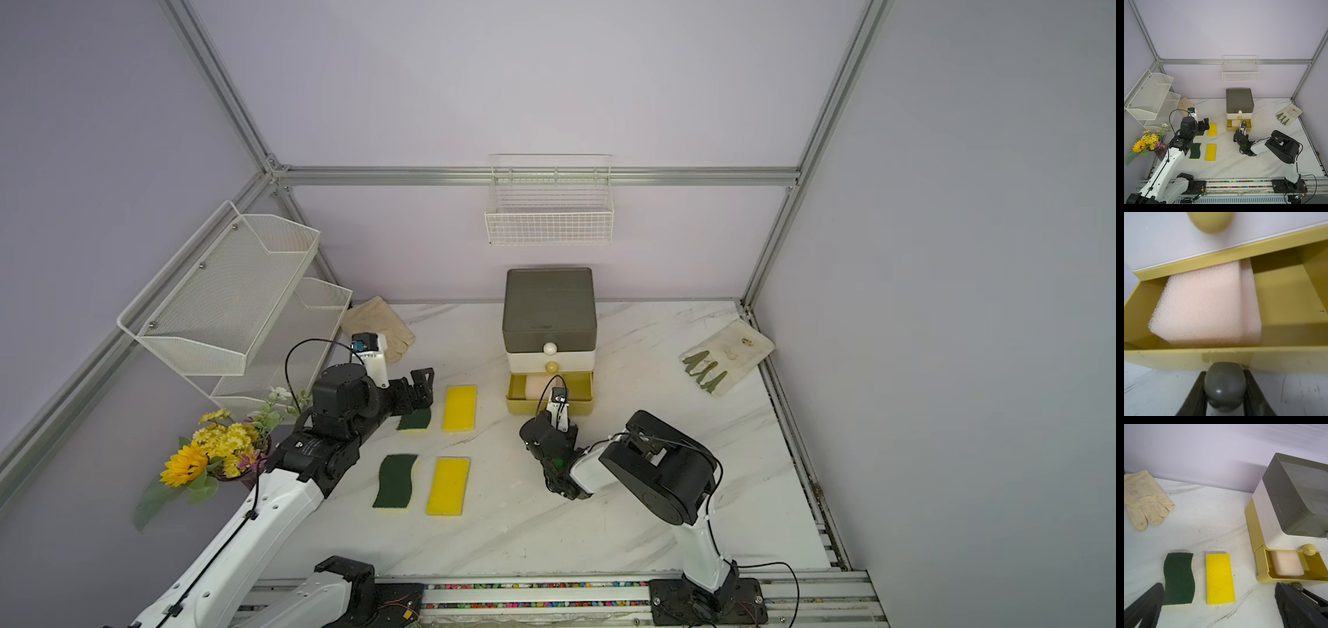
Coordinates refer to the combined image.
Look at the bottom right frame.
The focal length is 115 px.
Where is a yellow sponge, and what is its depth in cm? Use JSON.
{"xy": [1220, 579], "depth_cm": 29.7}
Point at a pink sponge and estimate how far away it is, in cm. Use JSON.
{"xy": [1287, 563], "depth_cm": 31.1}
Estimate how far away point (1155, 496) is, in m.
0.407
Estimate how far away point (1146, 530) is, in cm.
34.6
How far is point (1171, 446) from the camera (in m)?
0.422
